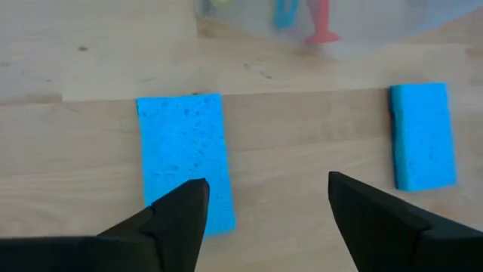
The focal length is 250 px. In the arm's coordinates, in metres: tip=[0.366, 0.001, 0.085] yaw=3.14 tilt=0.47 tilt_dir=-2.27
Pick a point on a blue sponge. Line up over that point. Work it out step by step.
Blue sponge: at (425, 168)
Spot straight below the gripper: (225, 164)
Gap right in the image: about 0.197 m
Gap up in the image: about -0.010 m
Image right, in the arm's axes = (cos(yaw), sin(yaw)) = (cos(3.14), sin(3.14)) = (-1.000, 0.002)
Image up, in the arm's axes = (-sin(yaw), cos(yaw)) = (-0.002, -1.000)
Move = gap right * image right + gap up * image up = 0.197 * (-1.000, 0.002) + (-0.010) * (-0.002, -1.000) = (-0.197, 0.010) m
New position = tip + move = (0.366, 0.001) + (-0.197, 0.010) = (0.169, 0.011) m
Length of the move = sqrt((-0.197)^2 + 0.010^2) = 0.197 m
Lined up to begin with (within 0.02 m)? 0.197 >= 0.02, so no
